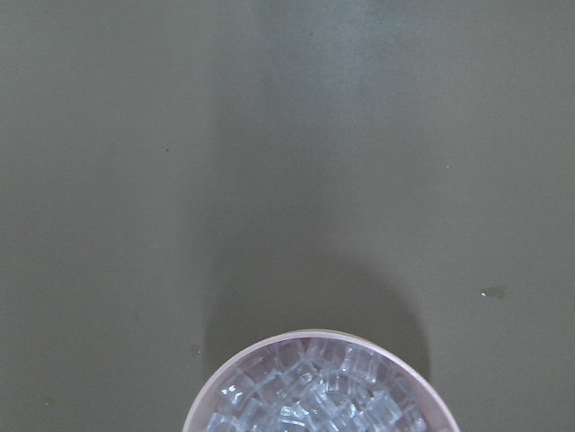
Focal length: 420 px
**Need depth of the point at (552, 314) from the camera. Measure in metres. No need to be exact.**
0.35 m

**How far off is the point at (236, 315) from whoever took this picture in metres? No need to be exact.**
0.39 m

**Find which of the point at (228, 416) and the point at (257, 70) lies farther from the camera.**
the point at (257, 70)

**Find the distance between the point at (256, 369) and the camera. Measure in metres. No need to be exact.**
0.33 m

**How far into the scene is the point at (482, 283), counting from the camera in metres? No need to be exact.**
0.36 m

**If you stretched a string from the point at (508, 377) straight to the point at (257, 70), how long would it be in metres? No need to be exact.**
0.35 m

